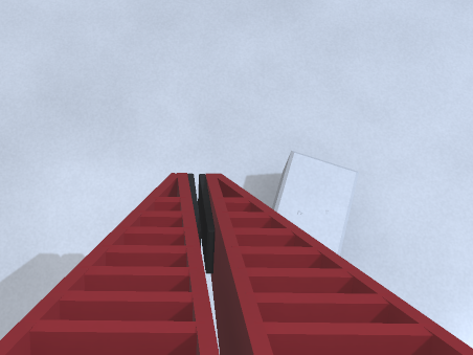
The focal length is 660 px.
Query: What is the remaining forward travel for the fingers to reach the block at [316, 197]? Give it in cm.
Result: 2.4 cm
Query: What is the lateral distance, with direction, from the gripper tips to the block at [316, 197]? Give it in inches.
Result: 1.3 in right
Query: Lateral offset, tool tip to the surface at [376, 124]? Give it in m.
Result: 0.058 m right
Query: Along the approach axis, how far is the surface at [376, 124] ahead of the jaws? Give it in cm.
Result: 5.7 cm
